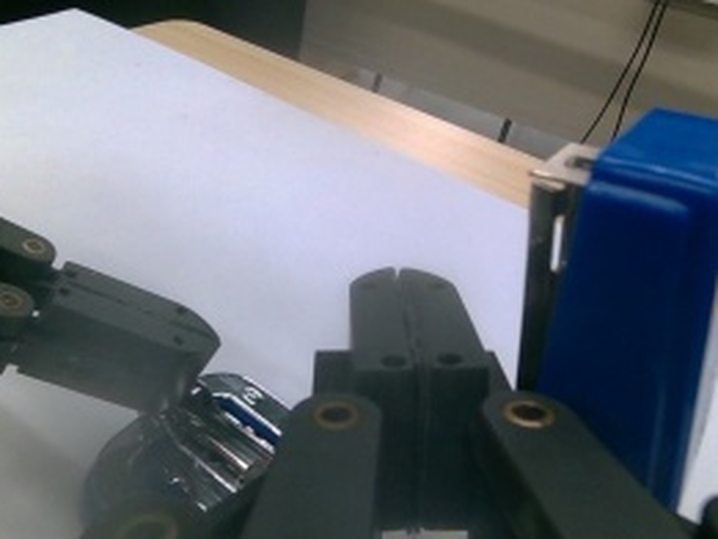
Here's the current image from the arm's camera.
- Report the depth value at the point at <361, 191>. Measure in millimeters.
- 297 mm
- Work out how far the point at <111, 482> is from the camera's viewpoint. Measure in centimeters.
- 14.6 cm
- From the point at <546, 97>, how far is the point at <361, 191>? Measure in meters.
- 1.168 m
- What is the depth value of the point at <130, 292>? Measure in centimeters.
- 14.1 cm
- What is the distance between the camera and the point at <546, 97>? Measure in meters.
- 1.335 m
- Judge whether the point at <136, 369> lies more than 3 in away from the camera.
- yes
